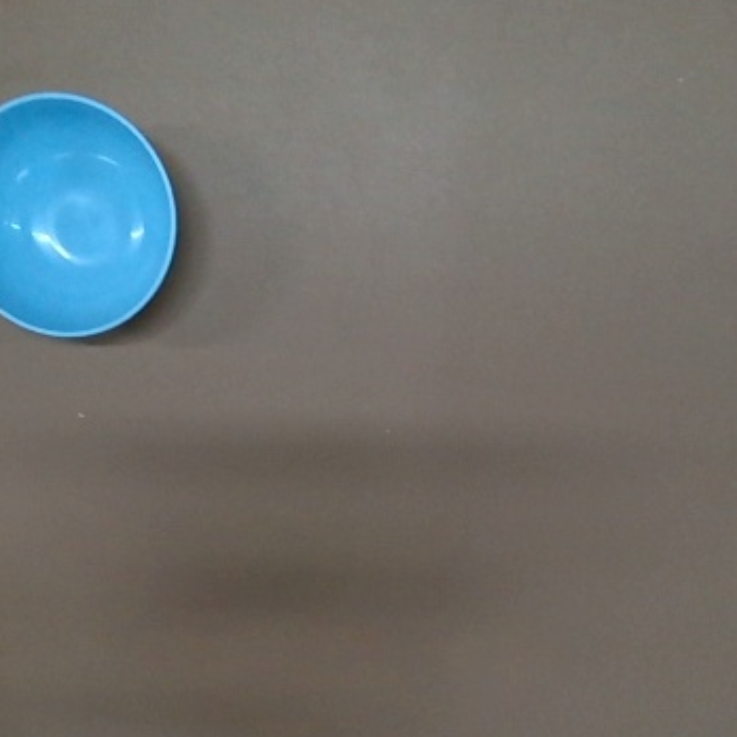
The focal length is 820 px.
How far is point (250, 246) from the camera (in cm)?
51.6
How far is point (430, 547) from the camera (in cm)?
56.4
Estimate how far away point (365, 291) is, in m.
0.521
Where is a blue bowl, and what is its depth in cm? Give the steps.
Position in the image: (60, 206)
Edge pixels: (60, 94), (60, 335)
Apparent size = 335 - 94 = 241 px
Actual size ~ 13.4 cm
Depth = focal length * actual size / apparent size = 820 * 13.4 / 241 = 45.6 cm
